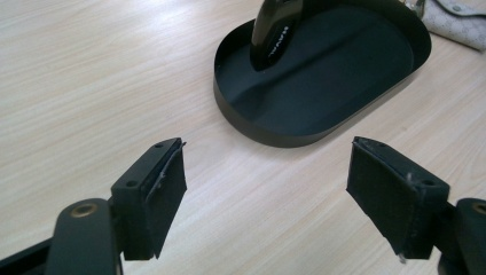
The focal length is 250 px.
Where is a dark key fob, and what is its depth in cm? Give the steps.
Position in the image: (274, 31)
Opposite edges: (254, 22), (289, 39)
Span in pixels = sqrt((289 - 254)^2 + (39 - 22)^2) = 39 px
Actual span: about 3.4 cm
Depth = focal length * actual span / span in pixels = 250 * 3.4 / 39 = 21.8 cm
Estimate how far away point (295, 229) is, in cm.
21.9
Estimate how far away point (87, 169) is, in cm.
22.0
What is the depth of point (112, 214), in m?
0.066
